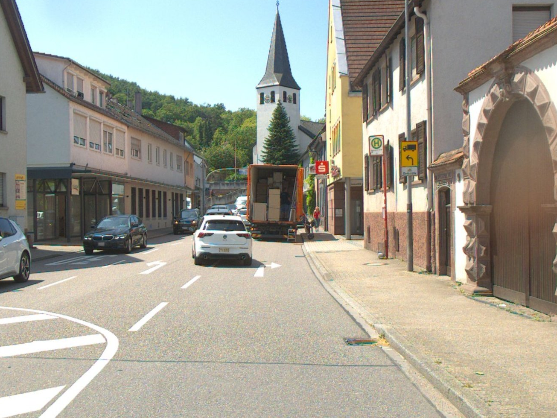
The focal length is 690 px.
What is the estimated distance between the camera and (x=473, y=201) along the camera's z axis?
46.5 feet

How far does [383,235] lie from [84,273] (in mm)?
10503

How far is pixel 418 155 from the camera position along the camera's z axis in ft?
56.8

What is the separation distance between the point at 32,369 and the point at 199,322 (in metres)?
3.42

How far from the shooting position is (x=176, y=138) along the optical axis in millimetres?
64977

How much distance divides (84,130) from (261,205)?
10180mm

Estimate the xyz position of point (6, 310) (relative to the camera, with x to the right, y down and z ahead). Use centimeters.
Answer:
(-436, 155, 1083)

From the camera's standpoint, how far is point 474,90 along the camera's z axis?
14.1 meters

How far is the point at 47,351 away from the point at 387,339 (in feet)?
13.5

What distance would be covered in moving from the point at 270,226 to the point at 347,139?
6115mm

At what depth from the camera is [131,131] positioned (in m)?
46.0

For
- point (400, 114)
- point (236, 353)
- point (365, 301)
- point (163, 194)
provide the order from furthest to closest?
point (163, 194), point (400, 114), point (365, 301), point (236, 353)

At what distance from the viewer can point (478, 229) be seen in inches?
552

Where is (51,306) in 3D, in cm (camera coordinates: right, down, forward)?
(-375, 153, 1119)

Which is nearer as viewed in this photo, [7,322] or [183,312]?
[7,322]

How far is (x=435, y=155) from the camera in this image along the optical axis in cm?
1700

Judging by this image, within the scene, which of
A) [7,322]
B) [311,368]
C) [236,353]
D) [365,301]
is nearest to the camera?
[311,368]

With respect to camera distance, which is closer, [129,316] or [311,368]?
[311,368]

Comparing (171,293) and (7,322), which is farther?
(171,293)

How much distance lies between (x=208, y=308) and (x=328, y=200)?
37211mm

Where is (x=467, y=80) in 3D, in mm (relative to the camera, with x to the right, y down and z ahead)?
(3861, -2517, 14348)

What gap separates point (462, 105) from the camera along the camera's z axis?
17028mm

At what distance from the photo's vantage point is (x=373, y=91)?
25178 mm
